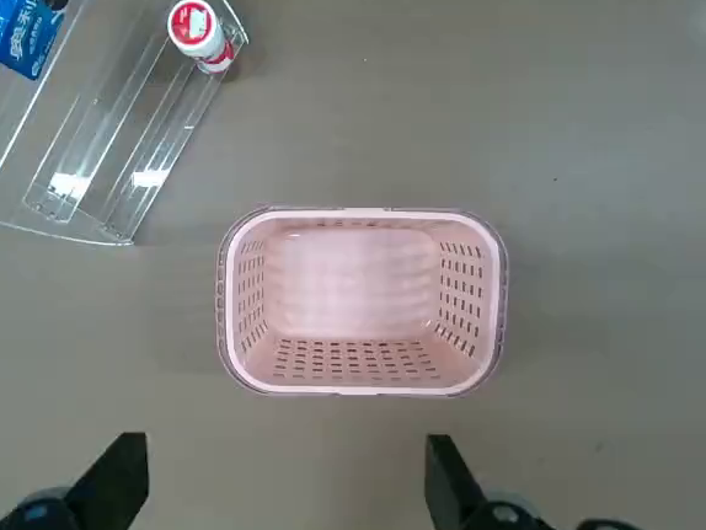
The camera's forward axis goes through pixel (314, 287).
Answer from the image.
Q: Give me the signed offset of the blue packet from the camera along each of the axes x right, y down, z forward, in centimeters.
A: (-24.5, -21.3, 38.1)
